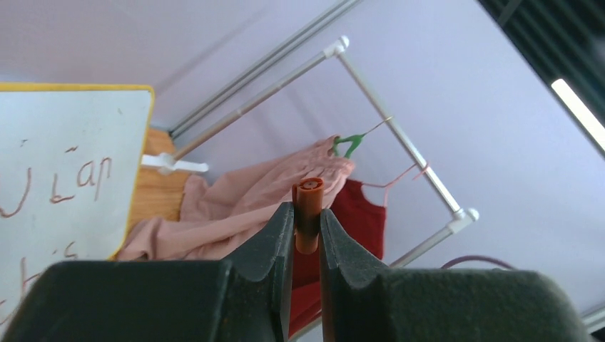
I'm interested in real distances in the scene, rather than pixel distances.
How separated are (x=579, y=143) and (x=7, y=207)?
1035 mm

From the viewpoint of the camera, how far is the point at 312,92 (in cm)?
89.4

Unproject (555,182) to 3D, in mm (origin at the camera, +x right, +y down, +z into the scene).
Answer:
(605, 19, 743)

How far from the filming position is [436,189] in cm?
64.0

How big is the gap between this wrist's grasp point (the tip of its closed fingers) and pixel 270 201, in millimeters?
504

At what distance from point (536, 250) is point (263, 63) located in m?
0.880

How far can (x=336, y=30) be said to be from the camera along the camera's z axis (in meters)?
0.882

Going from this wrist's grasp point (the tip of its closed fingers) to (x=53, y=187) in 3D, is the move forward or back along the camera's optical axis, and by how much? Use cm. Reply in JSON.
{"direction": "forward", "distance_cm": 15.6}

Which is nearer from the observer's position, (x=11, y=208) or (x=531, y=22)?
(x=11, y=208)

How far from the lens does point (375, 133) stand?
0.833 meters

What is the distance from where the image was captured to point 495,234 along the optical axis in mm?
770

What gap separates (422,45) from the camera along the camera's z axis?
825 mm

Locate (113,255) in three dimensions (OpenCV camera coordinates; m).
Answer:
(-0.316, 0.132, 0.496)

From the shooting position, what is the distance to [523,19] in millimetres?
2342

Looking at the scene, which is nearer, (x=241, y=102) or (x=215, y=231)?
(x=215, y=231)

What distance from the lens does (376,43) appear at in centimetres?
85.4

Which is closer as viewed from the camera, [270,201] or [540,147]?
[270,201]

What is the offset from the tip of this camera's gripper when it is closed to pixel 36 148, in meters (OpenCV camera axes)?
(-0.241, -0.041, 0.121)

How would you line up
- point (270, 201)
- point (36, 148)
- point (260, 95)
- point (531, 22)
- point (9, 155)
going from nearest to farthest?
point (9, 155)
point (36, 148)
point (270, 201)
point (260, 95)
point (531, 22)

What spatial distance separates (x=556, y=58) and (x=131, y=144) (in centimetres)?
296.4

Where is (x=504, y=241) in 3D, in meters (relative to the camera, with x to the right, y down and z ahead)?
(0.492, 0.168, 0.765)

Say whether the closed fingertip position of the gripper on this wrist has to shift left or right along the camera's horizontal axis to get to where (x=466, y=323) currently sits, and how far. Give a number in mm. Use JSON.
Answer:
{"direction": "right", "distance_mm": 17}

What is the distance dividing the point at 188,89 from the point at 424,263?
2.615ft

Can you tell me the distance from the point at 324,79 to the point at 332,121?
0.126 metres

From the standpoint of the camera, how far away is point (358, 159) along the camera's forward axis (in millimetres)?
842

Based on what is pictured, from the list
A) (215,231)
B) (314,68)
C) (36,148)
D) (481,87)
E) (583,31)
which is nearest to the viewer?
(36,148)

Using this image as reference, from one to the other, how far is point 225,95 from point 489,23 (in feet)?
2.480
